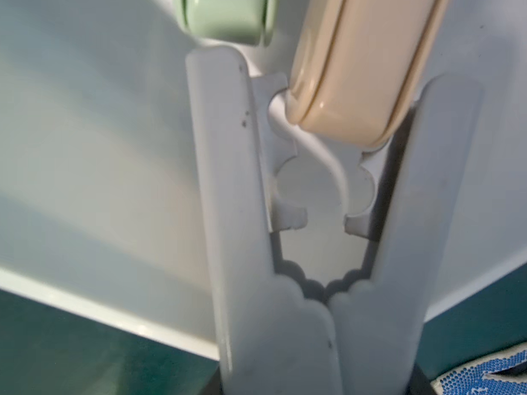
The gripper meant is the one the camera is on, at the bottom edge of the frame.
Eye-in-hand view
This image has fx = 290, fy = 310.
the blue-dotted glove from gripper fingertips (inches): 12.5
